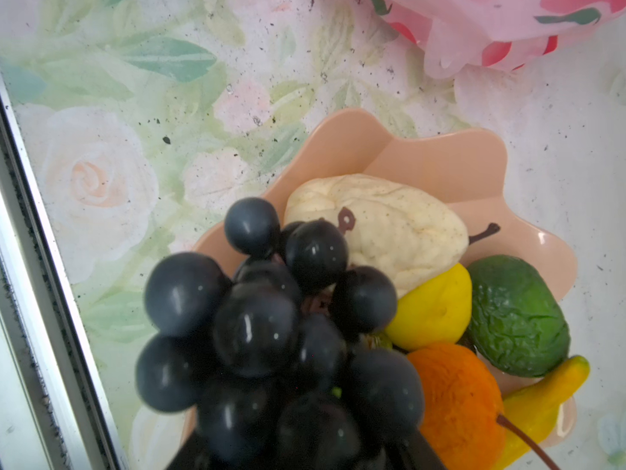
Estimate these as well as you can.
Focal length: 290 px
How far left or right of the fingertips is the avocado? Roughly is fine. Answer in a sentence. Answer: The off-center distance of the avocado from the gripper centerline is 5 in right.
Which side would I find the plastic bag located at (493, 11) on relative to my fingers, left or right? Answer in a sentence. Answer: With the gripper as reference, the plastic bag sits to the right.
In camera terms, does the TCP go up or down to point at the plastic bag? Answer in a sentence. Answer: To be aimed dead at the plastic bag, I should move in my camera view up.
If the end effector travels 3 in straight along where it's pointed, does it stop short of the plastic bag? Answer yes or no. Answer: yes
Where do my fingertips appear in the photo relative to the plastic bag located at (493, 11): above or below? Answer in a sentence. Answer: In the photo, the fingertips are below the plastic bag located at (493, 11).
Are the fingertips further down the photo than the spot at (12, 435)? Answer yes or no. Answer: No.
